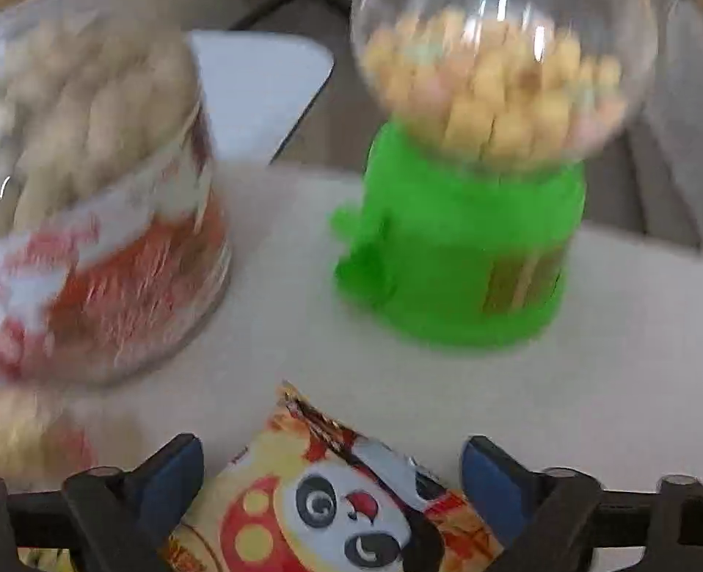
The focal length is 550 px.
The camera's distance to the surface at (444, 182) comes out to 15.8 cm.
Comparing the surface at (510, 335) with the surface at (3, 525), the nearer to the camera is the surface at (3, 525).
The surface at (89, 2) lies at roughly 12.0 cm from the camera.
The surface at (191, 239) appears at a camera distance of 17.2 cm.
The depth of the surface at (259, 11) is 153.3 cm.
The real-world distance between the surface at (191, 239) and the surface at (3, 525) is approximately 11.9 cm.
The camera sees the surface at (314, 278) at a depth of 21.3 cm.
